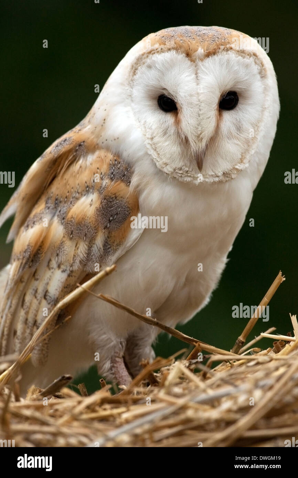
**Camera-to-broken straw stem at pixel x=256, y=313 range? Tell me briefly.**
Roughly 20.7 in from the viewpoint.

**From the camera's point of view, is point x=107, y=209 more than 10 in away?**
Yes

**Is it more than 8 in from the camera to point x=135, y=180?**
Yes

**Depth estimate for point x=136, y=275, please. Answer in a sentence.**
It's about 21.0 in away.

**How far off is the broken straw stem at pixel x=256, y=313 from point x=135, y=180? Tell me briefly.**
approx 4.1 in

